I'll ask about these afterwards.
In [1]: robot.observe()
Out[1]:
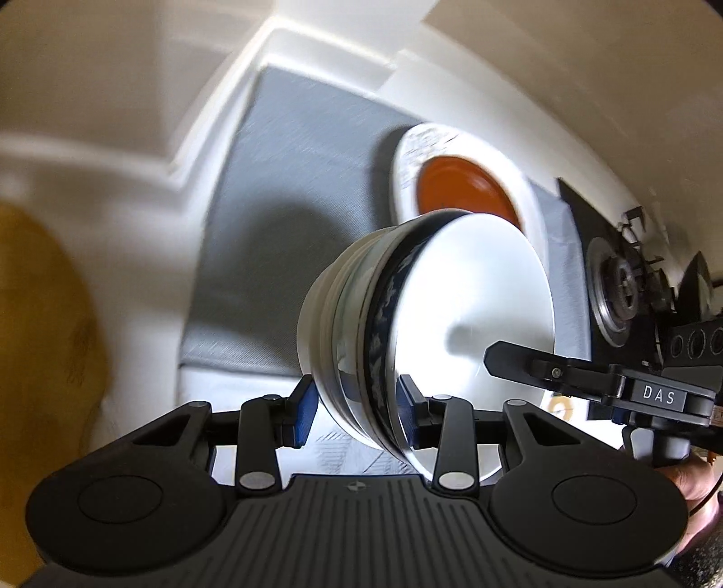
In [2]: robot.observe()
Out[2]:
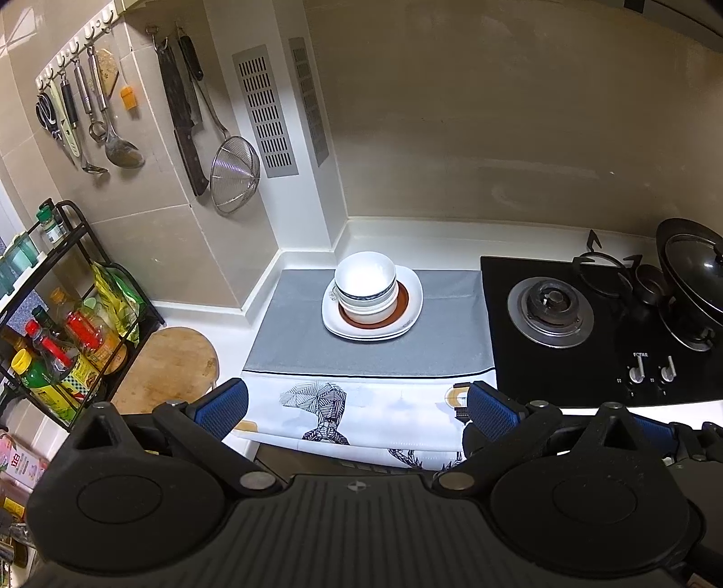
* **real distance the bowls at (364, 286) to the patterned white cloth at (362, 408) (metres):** 0.24
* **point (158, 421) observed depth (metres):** 0.08
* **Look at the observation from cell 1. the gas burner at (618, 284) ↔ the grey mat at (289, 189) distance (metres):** 0.57
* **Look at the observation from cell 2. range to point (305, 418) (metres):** 0.59
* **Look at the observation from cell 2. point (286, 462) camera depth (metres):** 0.56
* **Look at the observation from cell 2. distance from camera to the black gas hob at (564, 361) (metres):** 0.59
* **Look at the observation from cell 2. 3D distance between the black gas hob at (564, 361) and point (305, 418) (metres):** 0.52
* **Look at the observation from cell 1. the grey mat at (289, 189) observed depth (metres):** 0.29
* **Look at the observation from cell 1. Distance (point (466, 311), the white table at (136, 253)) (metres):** 0.25
